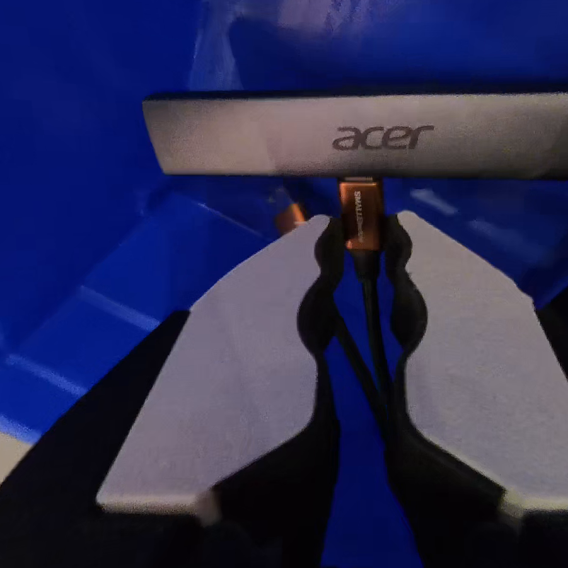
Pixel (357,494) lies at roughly 152 millimetres from the camera.
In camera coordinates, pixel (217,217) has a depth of 192 millimetres.
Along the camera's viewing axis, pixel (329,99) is 122 millimetres out.
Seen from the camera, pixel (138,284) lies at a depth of 172 millimetres.
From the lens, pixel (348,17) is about 121 millimetres away.
